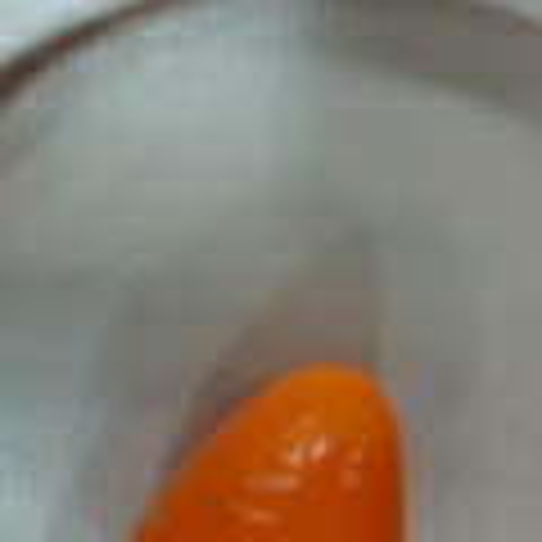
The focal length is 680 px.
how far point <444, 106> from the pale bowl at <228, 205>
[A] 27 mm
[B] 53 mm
A
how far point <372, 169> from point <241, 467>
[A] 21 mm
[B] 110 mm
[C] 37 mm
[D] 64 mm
C
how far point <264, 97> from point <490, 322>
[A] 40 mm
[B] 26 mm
A
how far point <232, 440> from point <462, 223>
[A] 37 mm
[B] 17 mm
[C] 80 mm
A
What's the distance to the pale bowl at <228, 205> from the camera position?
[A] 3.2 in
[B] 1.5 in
A
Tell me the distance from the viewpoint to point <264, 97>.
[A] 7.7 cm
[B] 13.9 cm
A
